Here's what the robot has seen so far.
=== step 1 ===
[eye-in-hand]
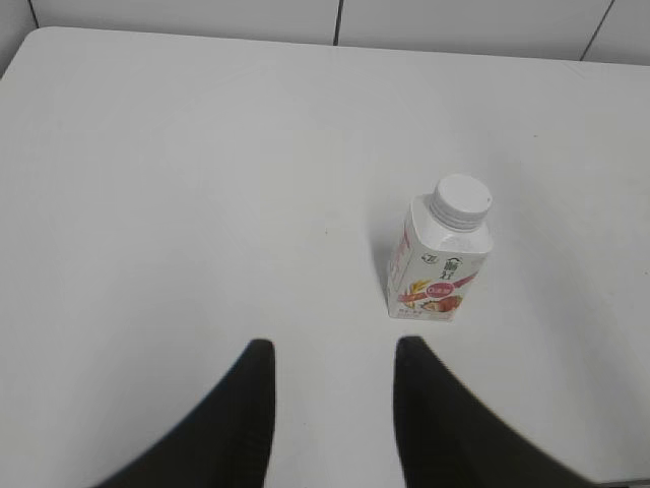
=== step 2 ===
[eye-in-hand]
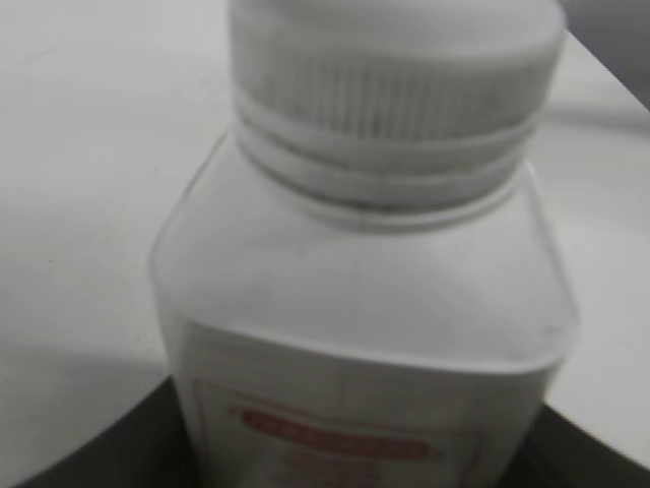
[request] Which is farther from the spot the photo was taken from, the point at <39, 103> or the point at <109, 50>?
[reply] The point at <109, 50>.
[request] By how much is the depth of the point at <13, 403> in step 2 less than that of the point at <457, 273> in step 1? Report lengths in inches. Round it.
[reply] 9 inches.
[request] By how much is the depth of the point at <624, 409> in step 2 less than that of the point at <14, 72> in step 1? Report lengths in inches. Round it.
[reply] 16 inches.
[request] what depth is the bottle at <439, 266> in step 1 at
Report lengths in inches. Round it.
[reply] 14 inches.
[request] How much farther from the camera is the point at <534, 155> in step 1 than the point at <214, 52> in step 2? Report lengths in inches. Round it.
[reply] 8 inches.
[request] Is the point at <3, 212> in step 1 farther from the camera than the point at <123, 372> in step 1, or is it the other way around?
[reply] The point at <3, 212> in step 1.
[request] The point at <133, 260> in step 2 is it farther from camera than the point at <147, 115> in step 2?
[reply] No.
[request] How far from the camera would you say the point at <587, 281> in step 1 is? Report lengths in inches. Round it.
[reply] 18 inches.
